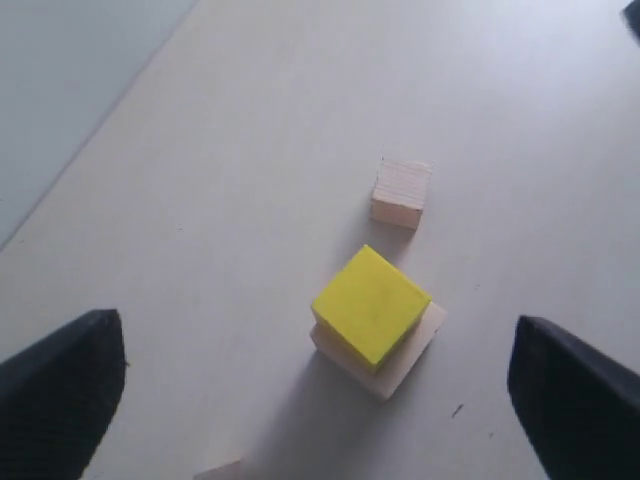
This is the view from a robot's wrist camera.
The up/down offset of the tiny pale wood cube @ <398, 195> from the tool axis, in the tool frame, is 72 millimeters down.
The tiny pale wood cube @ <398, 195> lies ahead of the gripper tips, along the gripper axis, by 342 millimeters.
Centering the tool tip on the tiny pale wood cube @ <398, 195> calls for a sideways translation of 74 millimeters right.
